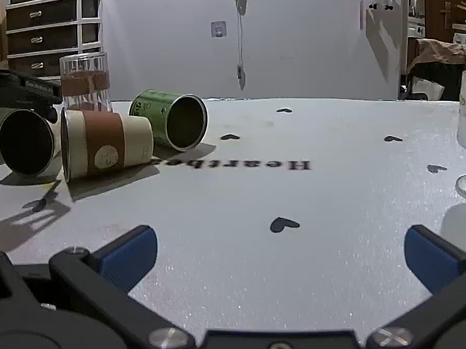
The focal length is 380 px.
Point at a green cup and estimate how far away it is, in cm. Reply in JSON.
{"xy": [188, 130], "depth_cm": 50.0}
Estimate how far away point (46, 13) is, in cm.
107.5
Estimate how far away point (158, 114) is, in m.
0.454
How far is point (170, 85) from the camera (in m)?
1.362
